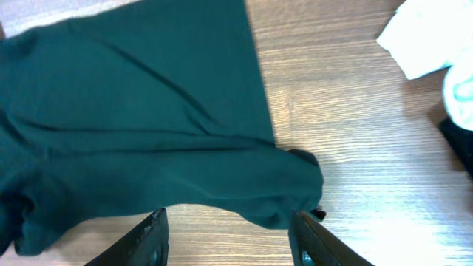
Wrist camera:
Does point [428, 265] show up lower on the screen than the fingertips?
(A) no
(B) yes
B
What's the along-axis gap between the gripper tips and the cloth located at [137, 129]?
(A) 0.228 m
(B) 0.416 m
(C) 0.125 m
A
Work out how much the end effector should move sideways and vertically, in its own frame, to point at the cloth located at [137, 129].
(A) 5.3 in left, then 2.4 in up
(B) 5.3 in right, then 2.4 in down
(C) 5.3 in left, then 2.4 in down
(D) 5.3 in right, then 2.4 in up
C
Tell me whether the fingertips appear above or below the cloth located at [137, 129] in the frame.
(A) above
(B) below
B
